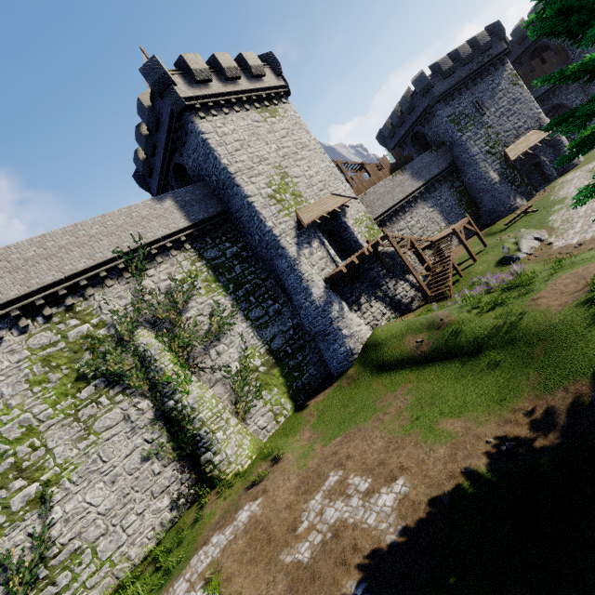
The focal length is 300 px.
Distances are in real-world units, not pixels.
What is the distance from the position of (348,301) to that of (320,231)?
5.80 metres

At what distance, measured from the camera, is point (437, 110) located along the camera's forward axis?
3109cm

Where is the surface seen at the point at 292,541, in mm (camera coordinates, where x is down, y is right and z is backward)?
(8088, -169, -9859)

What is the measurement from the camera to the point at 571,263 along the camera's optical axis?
13.7 meters

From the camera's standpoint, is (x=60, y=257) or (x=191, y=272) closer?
(x=60, y=257)

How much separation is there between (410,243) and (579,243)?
32.7 ft

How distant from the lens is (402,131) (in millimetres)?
36438

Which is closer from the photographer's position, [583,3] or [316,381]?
[583,3]

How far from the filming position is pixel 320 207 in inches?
855

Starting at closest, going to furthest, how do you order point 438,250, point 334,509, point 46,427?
point 334,509 < point 46,427 < point 438,250

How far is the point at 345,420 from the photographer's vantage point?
15367mm

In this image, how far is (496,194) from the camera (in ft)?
102

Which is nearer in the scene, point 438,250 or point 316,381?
point 316,381

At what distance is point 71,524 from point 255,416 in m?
9.27

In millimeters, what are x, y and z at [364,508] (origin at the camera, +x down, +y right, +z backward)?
(6575, 2105, -9289)

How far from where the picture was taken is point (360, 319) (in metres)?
21.0

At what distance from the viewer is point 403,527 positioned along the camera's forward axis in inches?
312

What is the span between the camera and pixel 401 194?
29.5 metres

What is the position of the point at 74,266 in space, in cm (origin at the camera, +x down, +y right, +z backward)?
(-162, -1158, -1547)

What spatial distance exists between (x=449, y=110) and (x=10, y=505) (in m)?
43.4

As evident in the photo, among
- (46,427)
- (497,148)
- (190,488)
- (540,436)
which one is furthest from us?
(497,148)

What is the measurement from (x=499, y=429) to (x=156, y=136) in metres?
25.8

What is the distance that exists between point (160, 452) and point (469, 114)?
4007 centimetres
